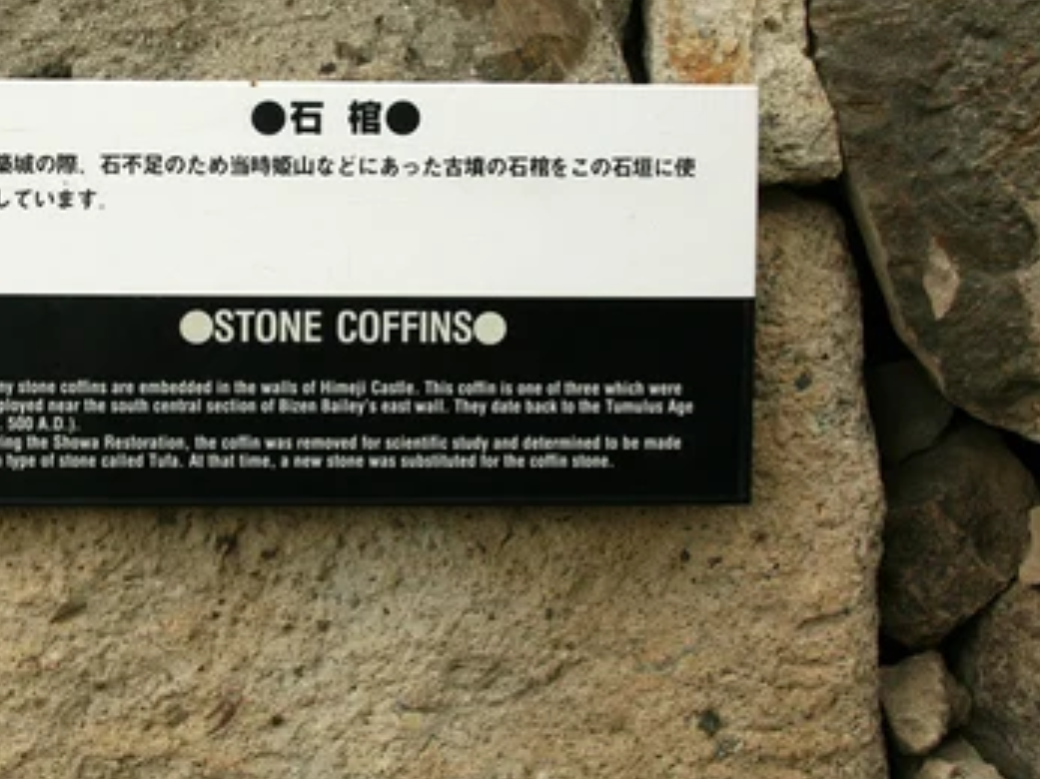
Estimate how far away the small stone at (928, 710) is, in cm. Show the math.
Edges: (923, 651), (922, 755)
Real size: about 4.0 cm
Size in pixels = sqrt((923 - 922)^2 + (755 - 651)^2) = 104 px
Focal length: about 1870 px
Distance from the camera = focal length * real size / size in pixels = 1870 * 4.0 / 104 = 71.9 cm
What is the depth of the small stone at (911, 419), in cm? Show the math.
Edges: (898, 359), (898, 464)
Real size: about 4.1 cm
Size in pixels = 464 - 359 = 105 px
Distance from the camera = focal length * real size / size in pixels = 1870 * 4.1 / 105 = 73.0 cm
